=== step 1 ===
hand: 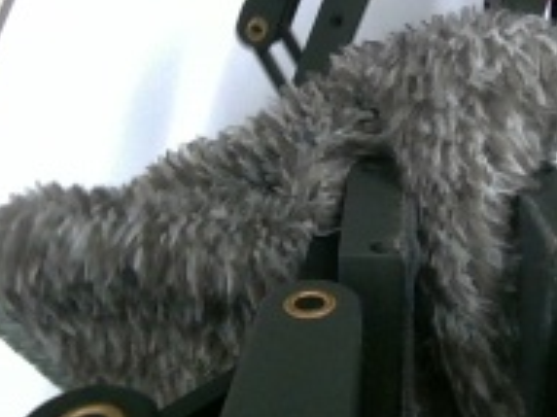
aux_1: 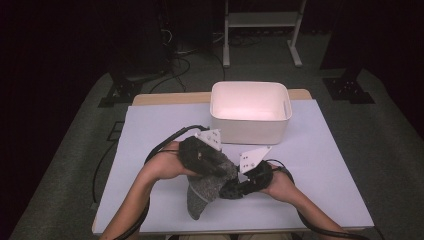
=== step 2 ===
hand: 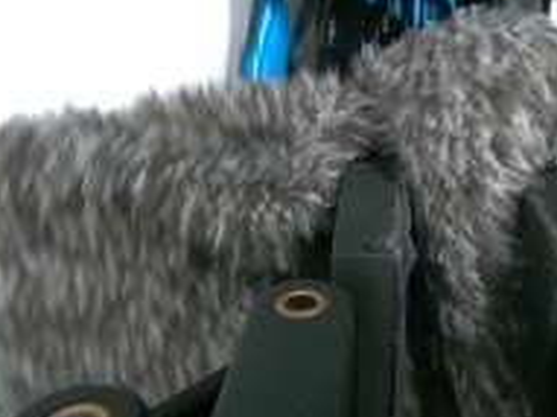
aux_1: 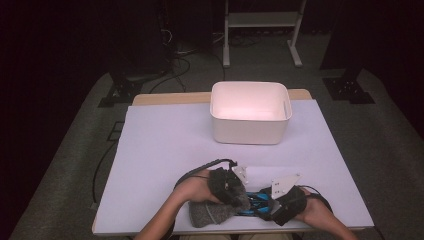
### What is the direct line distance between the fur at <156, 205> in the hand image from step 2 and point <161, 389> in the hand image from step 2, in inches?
roughly 1.0 inches

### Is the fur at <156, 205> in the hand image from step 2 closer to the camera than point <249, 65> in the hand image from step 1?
yes

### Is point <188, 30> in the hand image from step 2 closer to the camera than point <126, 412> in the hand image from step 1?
no

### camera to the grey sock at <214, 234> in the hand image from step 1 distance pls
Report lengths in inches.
roughly 3.9 inches

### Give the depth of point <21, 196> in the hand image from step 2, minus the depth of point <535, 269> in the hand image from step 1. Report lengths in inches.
1.1 inches

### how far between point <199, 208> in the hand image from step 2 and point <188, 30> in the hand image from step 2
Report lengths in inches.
roughly 2.7 inches

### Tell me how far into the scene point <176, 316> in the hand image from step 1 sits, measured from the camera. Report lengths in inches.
roughly 3.9 inches

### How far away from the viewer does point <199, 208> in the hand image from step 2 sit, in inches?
roughly 3.7 inches

